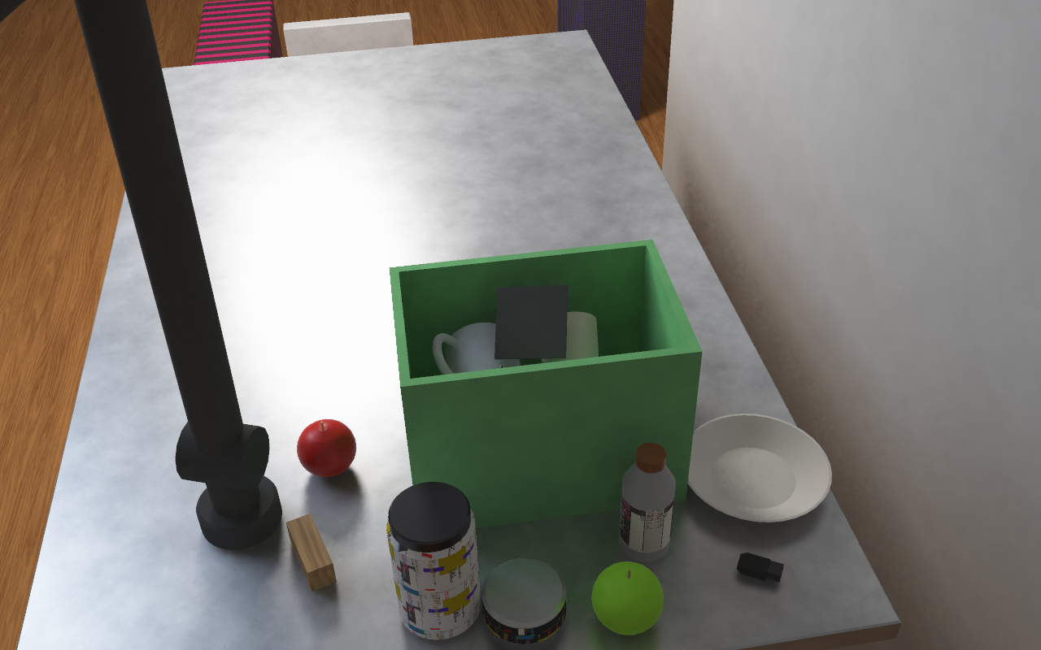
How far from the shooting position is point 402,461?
1246 mm

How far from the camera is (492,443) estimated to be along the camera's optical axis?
1.087 meters

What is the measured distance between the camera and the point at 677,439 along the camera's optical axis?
1126 mm

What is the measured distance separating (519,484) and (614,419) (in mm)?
129

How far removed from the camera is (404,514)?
98.8 centimetres

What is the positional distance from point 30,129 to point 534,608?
3.343m

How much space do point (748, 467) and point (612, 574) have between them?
26.5 centimetres

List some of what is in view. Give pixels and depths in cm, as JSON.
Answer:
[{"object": "jar", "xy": [434, 560], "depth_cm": 97.1}, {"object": "bottle", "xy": [646, 505], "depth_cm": 106.9}]

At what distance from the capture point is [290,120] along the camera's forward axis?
191.4 cm

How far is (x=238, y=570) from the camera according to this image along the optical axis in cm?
112.7

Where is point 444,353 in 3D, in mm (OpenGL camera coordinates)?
(-90, -33, -1250)

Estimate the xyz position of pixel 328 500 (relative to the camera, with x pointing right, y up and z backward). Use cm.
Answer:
(-21.8, -20.0, -120.1)

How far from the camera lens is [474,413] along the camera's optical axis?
1.058 m

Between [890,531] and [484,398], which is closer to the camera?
[484,398]

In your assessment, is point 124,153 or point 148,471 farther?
point 148,471

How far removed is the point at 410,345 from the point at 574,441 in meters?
0.247

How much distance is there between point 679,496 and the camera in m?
1.184

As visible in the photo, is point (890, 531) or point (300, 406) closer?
point (300, 406)
